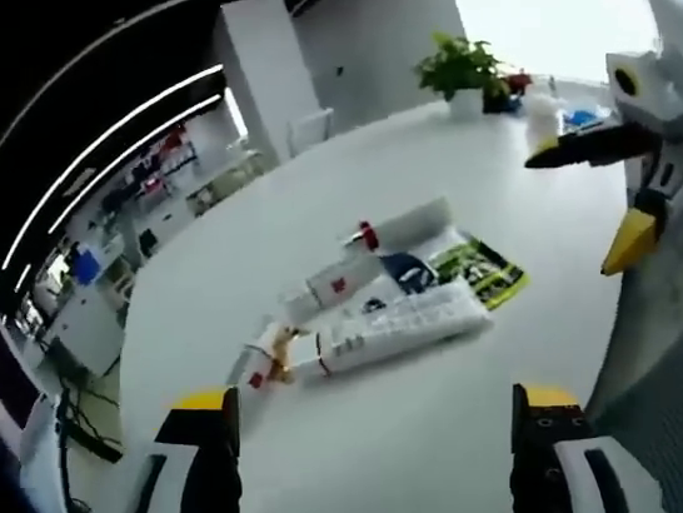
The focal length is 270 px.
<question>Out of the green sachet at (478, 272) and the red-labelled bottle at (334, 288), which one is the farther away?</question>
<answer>the red-labelled bottle</answer>
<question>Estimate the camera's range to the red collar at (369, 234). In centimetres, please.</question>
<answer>approx. 33.3 cm</answer>
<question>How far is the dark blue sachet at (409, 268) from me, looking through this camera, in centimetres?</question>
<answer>approx. 29.7 cm</answer>
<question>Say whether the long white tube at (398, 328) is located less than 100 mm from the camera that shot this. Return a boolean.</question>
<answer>false</answer>
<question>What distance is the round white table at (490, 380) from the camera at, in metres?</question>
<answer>approx. 0.166 m</answer>
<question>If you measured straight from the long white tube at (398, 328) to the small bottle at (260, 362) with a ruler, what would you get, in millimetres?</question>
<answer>approx. 139 mm</answer>
